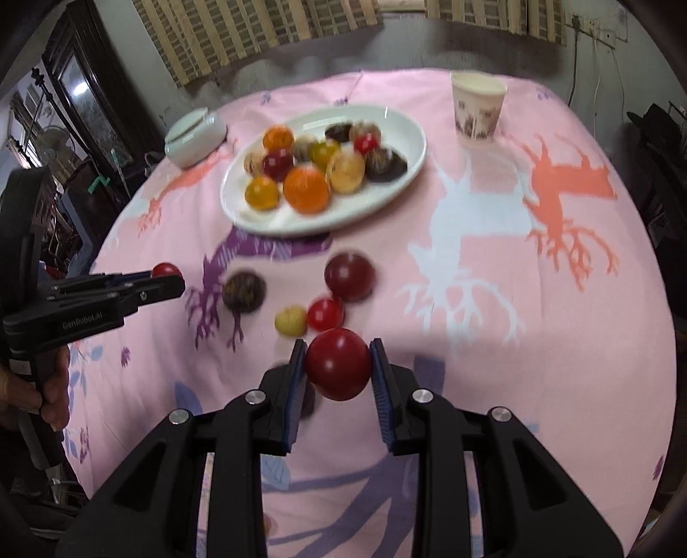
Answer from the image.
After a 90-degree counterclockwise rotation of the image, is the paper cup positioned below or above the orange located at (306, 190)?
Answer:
Above
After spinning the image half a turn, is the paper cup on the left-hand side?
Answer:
Yes
